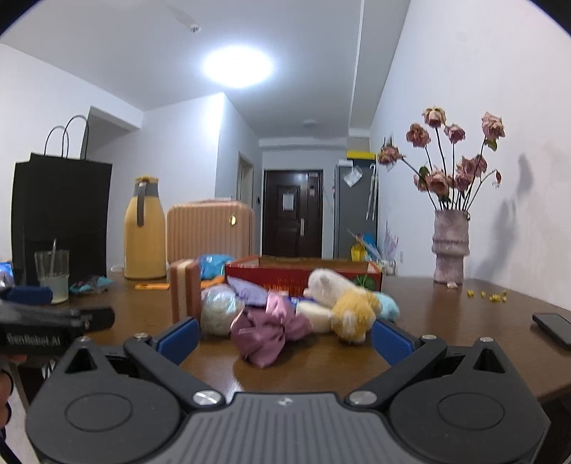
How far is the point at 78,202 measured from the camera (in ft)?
1.576

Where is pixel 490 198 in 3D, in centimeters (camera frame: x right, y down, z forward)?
(76.0, -22.1, 75.7)

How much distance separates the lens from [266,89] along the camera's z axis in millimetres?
2929

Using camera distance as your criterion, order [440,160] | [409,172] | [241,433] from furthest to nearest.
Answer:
[409,172] → [440,160] → [241,433]

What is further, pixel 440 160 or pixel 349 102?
pixel 349 102

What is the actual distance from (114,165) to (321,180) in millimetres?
3717

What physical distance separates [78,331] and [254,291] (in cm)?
31.3

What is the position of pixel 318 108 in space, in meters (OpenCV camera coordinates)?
(0.468, -2.201, 3.449)

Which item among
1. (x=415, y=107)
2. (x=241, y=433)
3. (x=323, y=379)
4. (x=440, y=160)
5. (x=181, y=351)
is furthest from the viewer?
(x=415, y=107)

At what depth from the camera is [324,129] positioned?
13.774 feet

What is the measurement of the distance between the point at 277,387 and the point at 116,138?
4.476 meters

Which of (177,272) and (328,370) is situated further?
(177,272)

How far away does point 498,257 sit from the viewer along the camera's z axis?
0.715 metres

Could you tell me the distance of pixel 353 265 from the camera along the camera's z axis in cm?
71.0

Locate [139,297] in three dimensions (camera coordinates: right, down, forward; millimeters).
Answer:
(-318, 85, 509)

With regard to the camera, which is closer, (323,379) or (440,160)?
(323,379)

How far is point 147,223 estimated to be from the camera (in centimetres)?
69.7

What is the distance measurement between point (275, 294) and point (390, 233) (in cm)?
242.7

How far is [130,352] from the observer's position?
7.1cm

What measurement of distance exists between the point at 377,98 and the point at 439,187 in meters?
2.762

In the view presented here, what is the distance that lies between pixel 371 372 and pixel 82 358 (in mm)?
259

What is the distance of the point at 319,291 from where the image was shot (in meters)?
0.388

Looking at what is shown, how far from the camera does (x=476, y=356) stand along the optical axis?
65 mm
